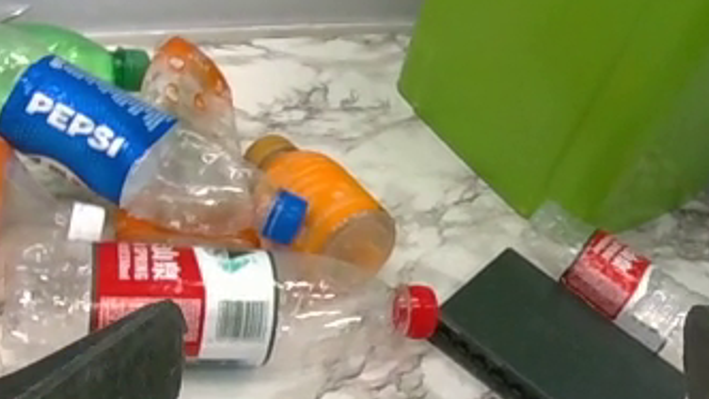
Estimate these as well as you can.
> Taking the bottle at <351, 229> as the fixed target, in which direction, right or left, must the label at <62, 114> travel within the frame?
Right.
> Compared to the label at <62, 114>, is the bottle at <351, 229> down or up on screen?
Down.
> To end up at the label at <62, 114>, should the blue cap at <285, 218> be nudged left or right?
Left.
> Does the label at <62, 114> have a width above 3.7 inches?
No.
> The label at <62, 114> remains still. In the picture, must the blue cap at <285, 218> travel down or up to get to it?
Up.
